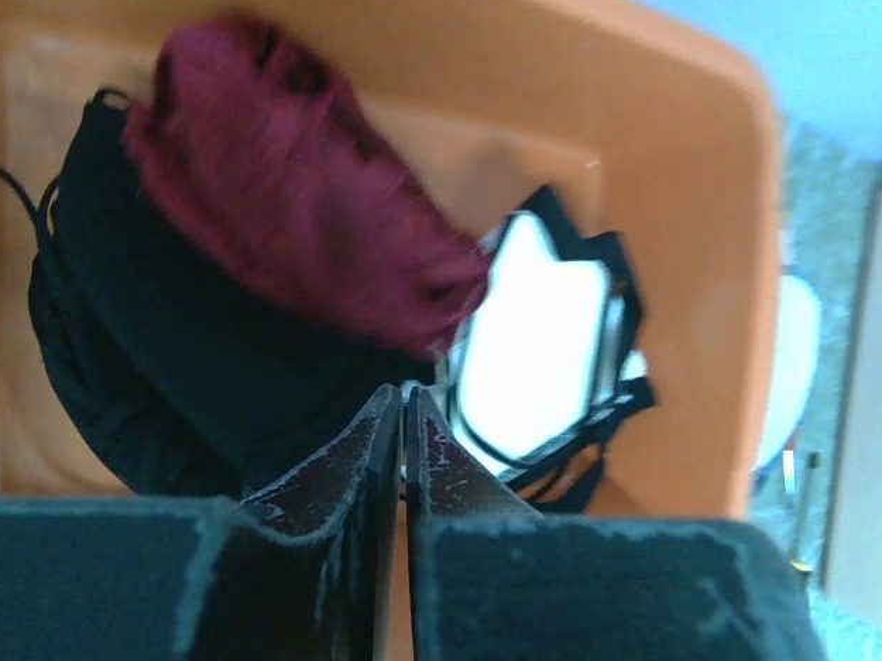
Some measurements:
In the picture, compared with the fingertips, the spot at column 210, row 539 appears lower.
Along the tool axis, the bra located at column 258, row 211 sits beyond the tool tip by 3.6 in.
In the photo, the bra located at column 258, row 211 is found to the left of the gripper.
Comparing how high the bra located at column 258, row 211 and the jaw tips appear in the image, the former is higher.
